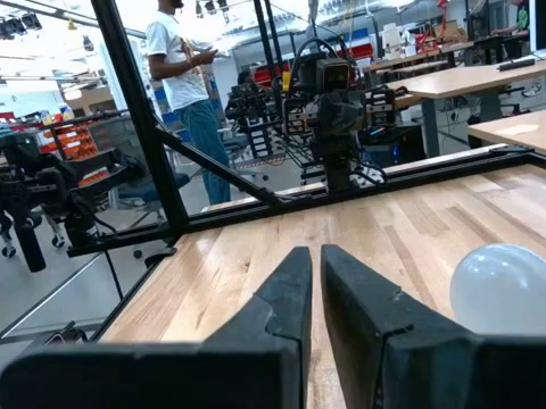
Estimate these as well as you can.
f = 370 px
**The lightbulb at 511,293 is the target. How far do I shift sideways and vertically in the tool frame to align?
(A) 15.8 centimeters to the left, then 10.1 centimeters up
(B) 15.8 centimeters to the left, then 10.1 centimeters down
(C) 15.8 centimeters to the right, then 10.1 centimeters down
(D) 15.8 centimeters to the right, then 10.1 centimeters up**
C

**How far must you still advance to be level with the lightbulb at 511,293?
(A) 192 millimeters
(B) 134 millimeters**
B

